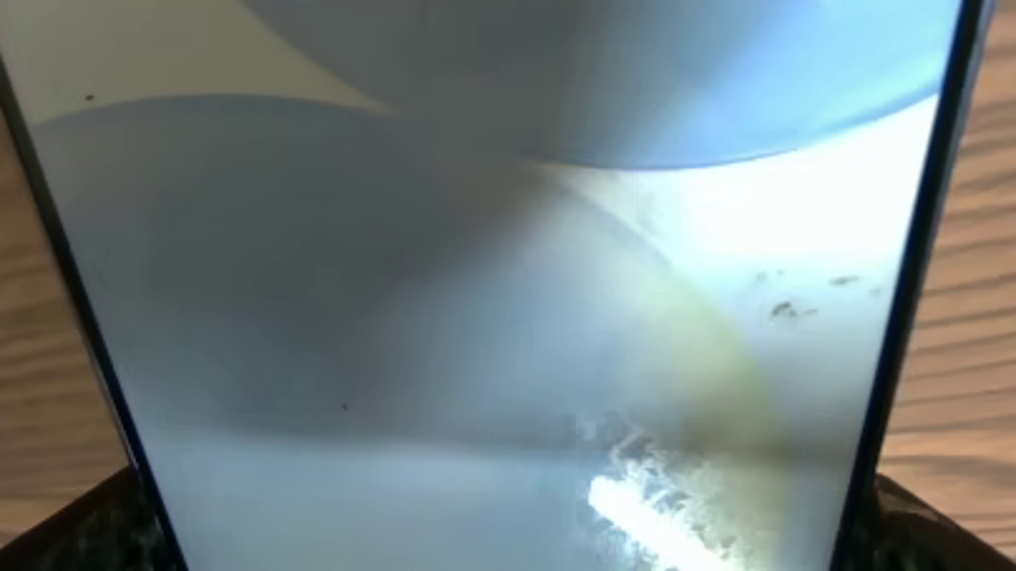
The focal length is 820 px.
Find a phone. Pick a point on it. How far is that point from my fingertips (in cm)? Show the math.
Where the fingertips would meet: at (509, 509), depth ≈ 9.5 cm
Phone: at (484, 129), depth ≈ 6.5 cm
Forward = object depth − fingertip depth = 6.5 − 9.5 = -3.0 cm
Right of the fingertips ≈ -0.2 cm
Down from the fingertips ≈ -4.1 cm
Distance = √(forward² + right² + down²) = √((-3.0)² + (-0.2)² + (-4.1)²) = 5.1 cm
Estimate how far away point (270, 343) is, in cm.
7.6
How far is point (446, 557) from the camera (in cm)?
8.9
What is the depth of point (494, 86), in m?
0.063
